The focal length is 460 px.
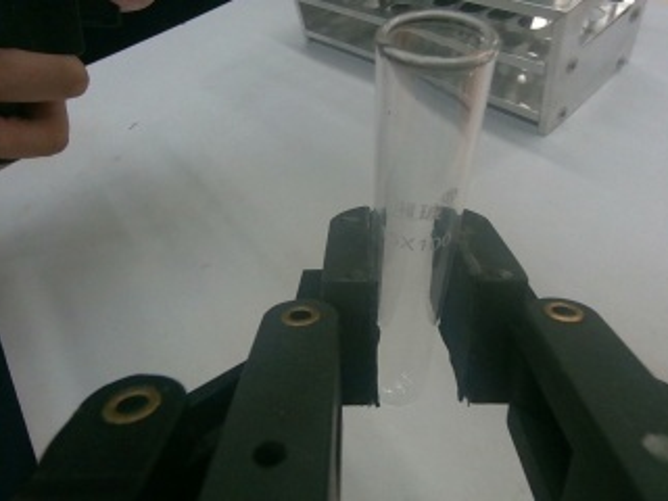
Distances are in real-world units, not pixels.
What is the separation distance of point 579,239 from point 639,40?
0.20 m

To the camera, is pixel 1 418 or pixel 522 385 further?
pixel 1 418

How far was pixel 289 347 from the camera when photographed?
6.7 centimetres

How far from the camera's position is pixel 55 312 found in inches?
10.16

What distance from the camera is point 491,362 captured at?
0.08 metres

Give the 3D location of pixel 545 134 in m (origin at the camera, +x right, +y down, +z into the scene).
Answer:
(0.128, -0.070, 0.263)

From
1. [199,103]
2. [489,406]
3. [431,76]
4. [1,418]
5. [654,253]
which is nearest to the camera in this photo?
[431,76]

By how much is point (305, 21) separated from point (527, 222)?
0.896 ft

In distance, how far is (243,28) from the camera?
1.479ft

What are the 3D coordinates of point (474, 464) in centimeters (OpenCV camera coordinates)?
(5.1, 7.8, 16.0)

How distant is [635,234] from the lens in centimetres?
20.5

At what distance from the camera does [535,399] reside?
0.07 metres

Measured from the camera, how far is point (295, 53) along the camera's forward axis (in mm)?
396

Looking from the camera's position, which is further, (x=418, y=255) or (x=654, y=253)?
(x=654, y=253)

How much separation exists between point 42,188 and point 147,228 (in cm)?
11.1

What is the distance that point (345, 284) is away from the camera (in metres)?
0.08

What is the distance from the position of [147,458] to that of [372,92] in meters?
0.32
